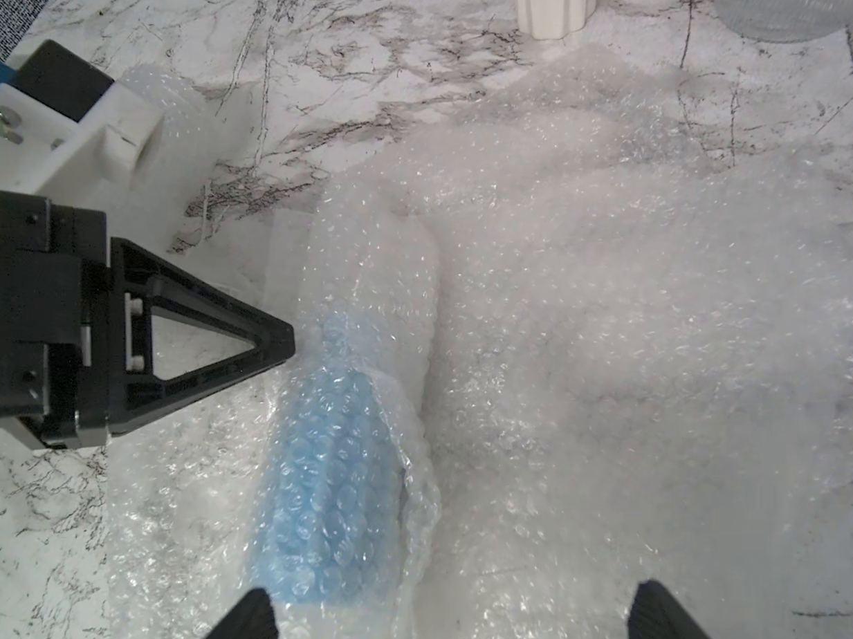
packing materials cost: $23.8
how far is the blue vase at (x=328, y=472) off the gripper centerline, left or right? left: 48 mm
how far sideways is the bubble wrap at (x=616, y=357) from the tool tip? right: 98 mm
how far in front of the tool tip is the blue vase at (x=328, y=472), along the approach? around 97 mm
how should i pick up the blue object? grip it gently around its body, keeping the wrapping around it snug so it doesn't slip out.
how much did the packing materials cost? the packing materials cost $23.8.
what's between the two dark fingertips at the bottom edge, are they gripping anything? they're spread wide apart and don't appear to be gripping anything.
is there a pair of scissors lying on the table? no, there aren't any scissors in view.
